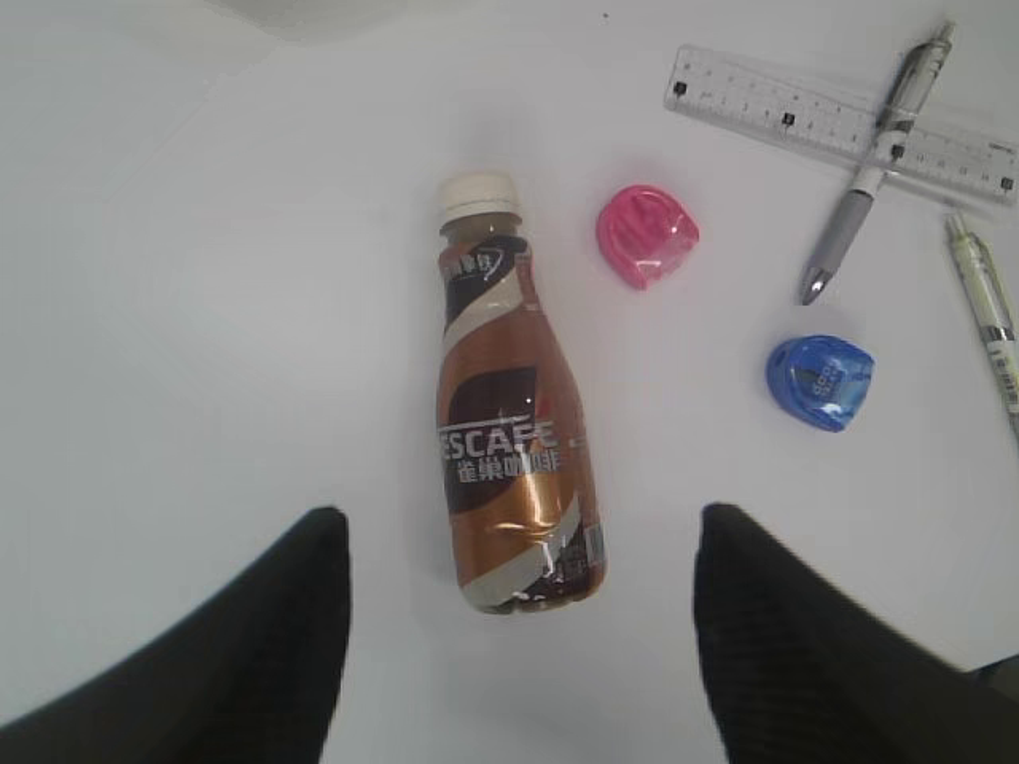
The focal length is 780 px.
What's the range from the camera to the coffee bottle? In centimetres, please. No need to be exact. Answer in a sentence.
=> I'd say 28 cm.
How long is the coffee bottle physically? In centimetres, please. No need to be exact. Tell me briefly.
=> Somewhere around 16 cm.
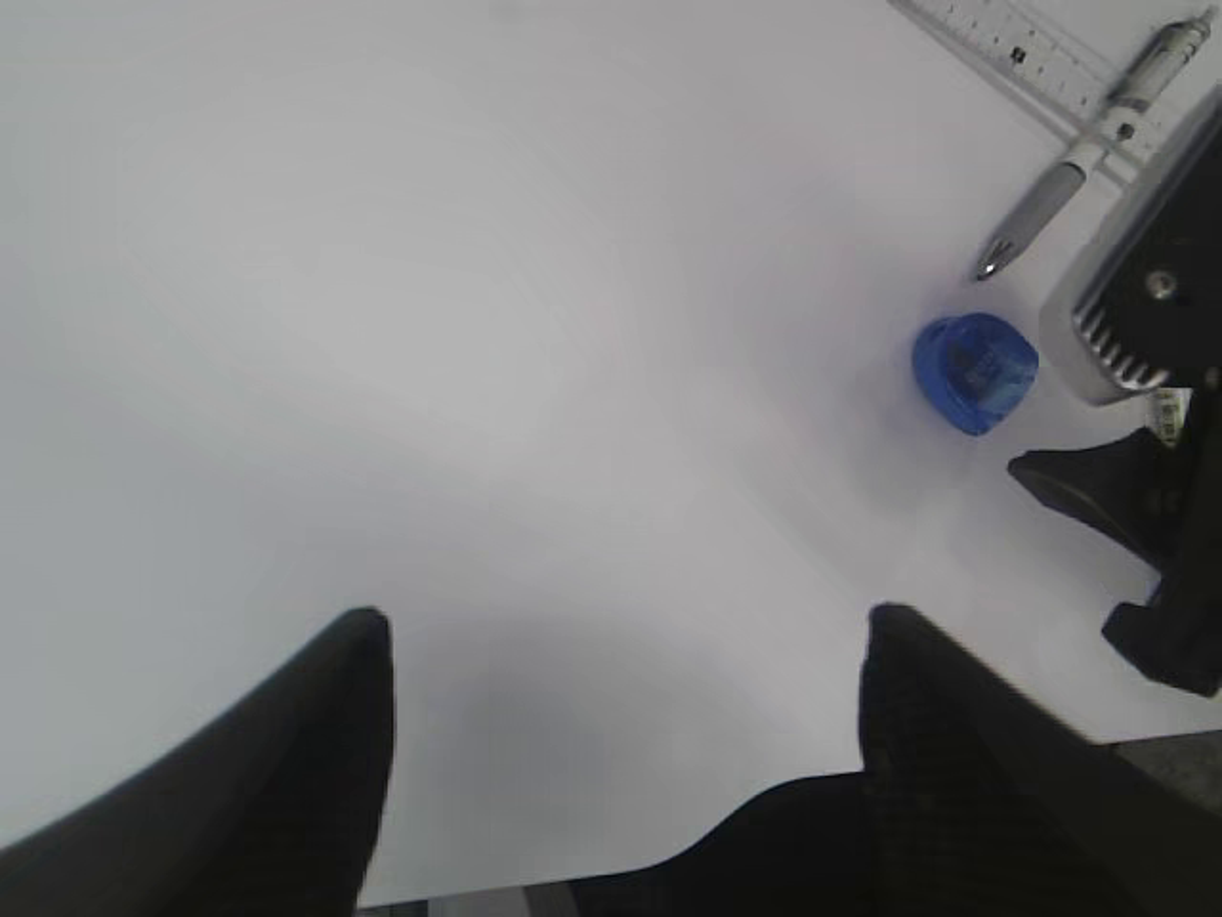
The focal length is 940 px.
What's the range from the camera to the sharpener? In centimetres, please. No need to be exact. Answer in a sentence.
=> I'd say 32 cm.
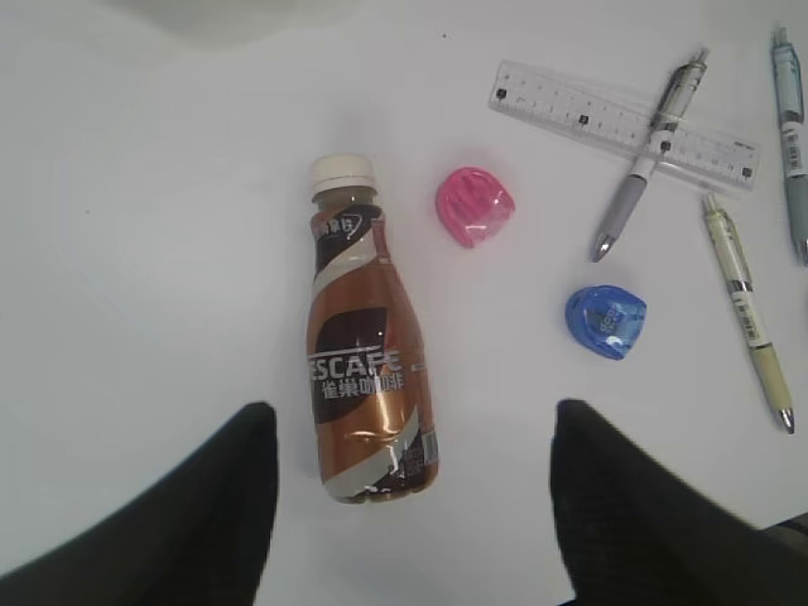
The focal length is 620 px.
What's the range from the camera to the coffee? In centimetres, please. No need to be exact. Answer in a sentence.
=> I'd say 28 cm.
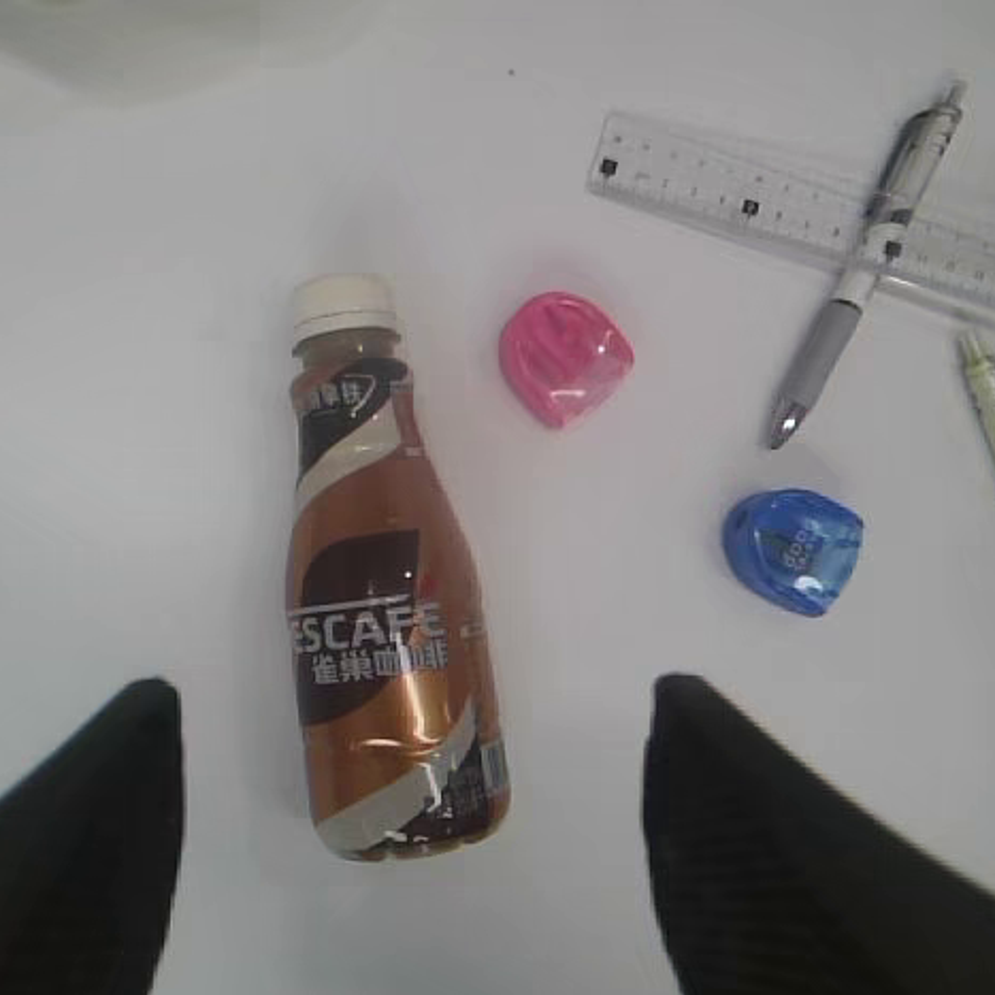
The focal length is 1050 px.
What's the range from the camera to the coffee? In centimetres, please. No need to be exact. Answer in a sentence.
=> I'd say 28 cm.
